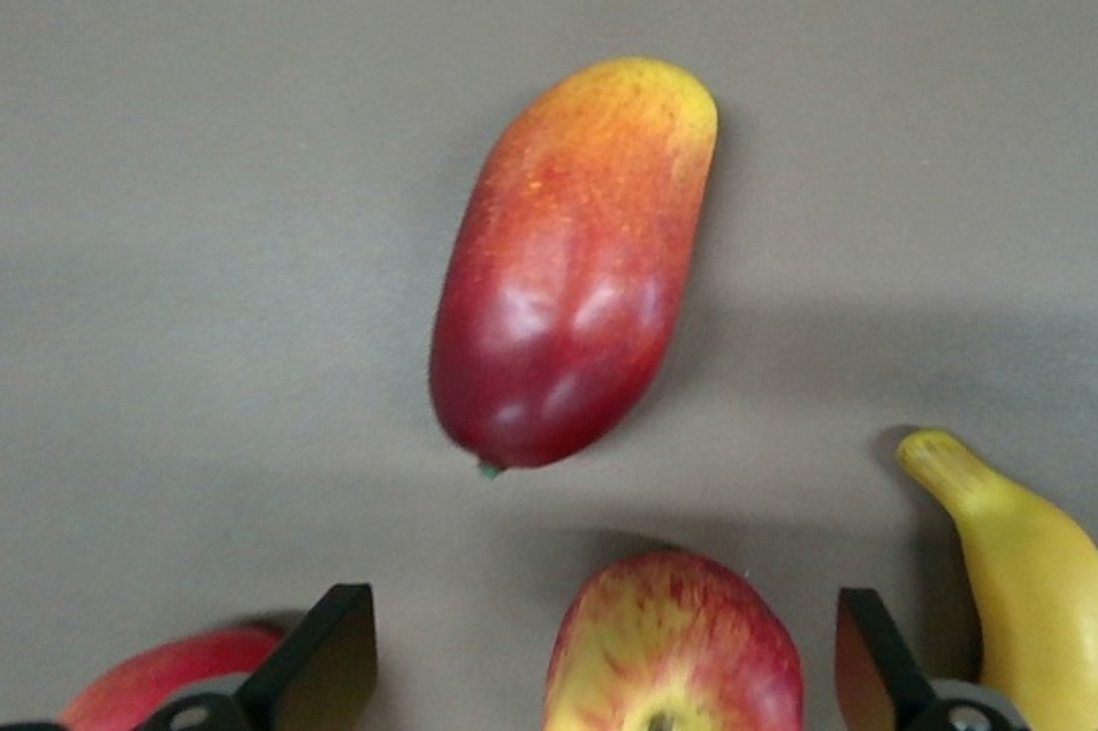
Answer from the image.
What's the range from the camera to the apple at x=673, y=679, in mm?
Around 188 mm
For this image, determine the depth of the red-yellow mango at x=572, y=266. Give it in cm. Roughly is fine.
Around 20 cm
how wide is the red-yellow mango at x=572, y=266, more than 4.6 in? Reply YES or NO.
NO
